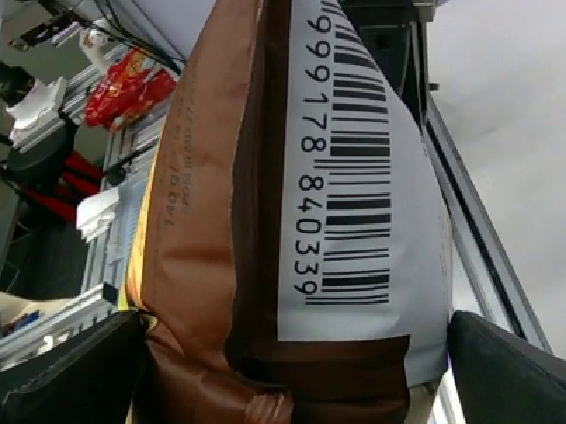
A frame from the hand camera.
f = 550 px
What is the depth value of the spot at column 183, row 393?
[1] 2.8 inches [2] 4.4 inches
[2] 4.4 inches
What's the distance from my viewpoint to the spot at column 549, row 365?
[1] 5.7 inches [2] 3.7 inches [3] 8.7 inches [4] 13.4 inches
[2] 3.7 inches
How far is the spot at column 549, row 124 from where the picture was taken?
[1] 16.2 inches [2] 22.9 inches [3] 11.4 inches
[2] 22.9 inches
Please tell me the depth of the spot at column 351, row 414 as seen from the camera.
[1] 7.8 inches [2] 4.4 inches
[2] 4.4 inches
